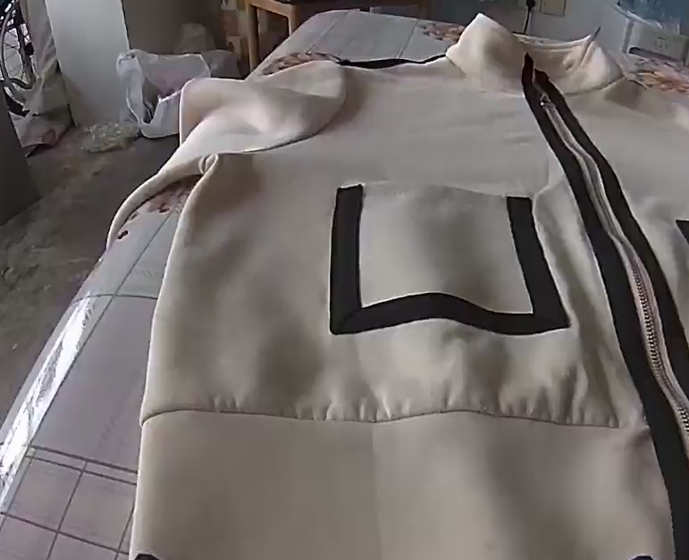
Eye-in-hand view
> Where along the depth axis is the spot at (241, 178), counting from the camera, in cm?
About 34.0 cm.
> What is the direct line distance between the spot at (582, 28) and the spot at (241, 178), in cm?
Around 188.2 cm, point to point.
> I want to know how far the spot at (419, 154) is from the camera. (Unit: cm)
I'd say 37.1 cm.
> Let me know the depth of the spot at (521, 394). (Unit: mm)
Maybe 219 mm.
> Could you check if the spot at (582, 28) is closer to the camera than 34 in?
no
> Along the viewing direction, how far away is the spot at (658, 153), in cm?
Depth: 39.4 cm.
